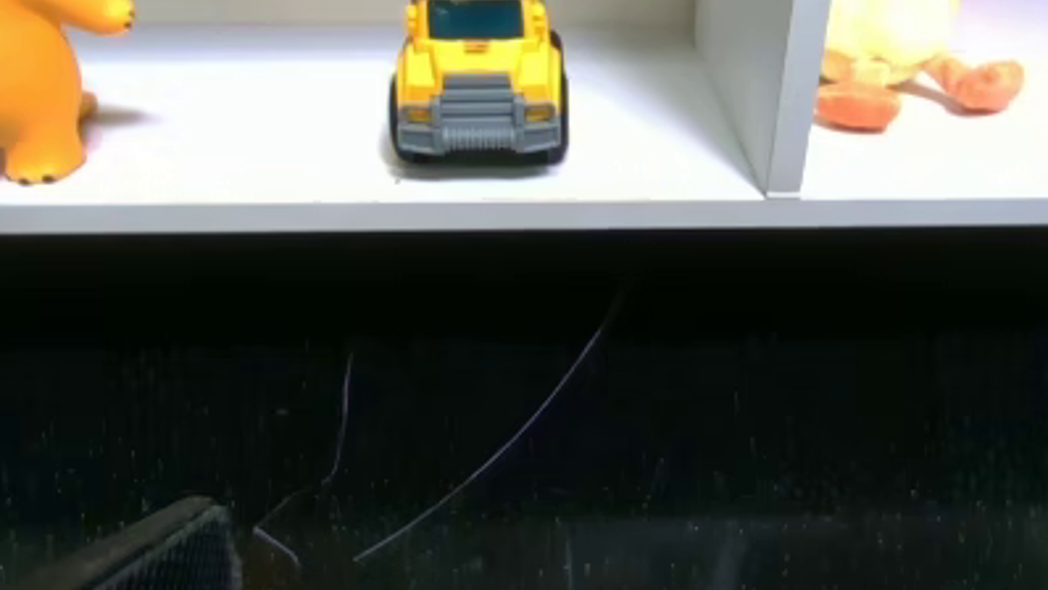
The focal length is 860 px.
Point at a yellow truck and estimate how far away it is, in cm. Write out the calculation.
Pixel: (477, 106)
Opposite edges: (406, 44), (559, 44)
Size in pixels = 559 - 406 = 153 px
Real size ~ 5.1 cm
Distance from the camera = focal length * real size / size in pixels = 860 * 5.1 / 153 = 28.7 cm
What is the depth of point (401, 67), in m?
0.284
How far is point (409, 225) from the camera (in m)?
0.294
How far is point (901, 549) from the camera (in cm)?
29.2
